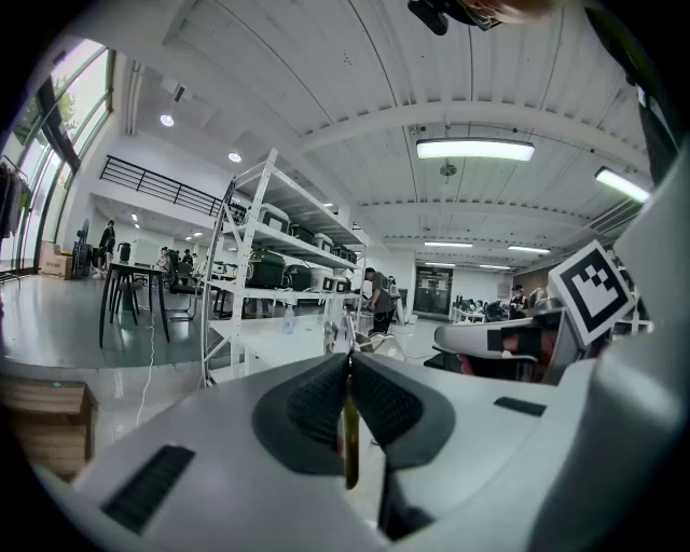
(1) Compute the depth of point (472,175) in camera coordinates. I need it in feet.
Solution: 5.7
(2) distance from camera to point (435,139) (feet)?
Solution: 3.6
(3) How far from the camera would you say point (346,206) is (feet)?
Solution: 9.4
(4) What's the range from the camera to point (492,330) (feet)?
Solution: 0.4
(5) From the camera, how far is point (355,161) (feet)?
Solution: 6.6
(6) how far is it point (492,330) to point (346,206)
I need it in feet.
Solution: 10.0
